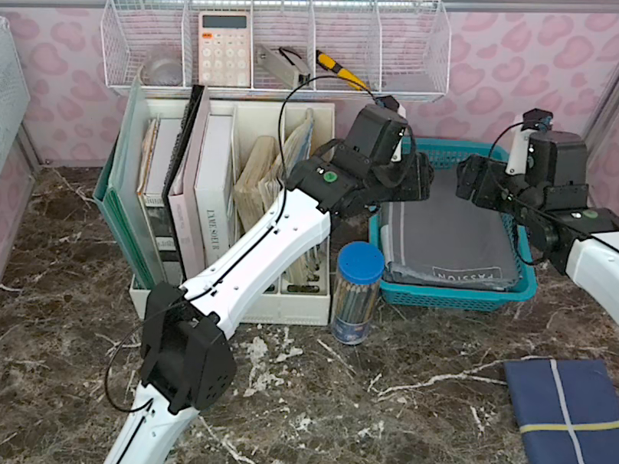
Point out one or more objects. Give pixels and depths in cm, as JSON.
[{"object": "pink calculator", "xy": [224, 36], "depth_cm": 96.5}, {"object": "grey stapler", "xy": [283, 63], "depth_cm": 100.9}, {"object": "green folder", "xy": [124, 196], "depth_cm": 77.6}, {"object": "clear dome in shelf", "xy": [167, 72], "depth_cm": 99.9}]
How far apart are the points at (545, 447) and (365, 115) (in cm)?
57.0
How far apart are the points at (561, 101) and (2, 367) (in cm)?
115.6
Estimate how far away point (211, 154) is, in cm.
88.3
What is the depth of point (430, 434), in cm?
86.4
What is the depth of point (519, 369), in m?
0.93
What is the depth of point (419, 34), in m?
1.03
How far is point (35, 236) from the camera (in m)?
1.12
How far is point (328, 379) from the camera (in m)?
0.92
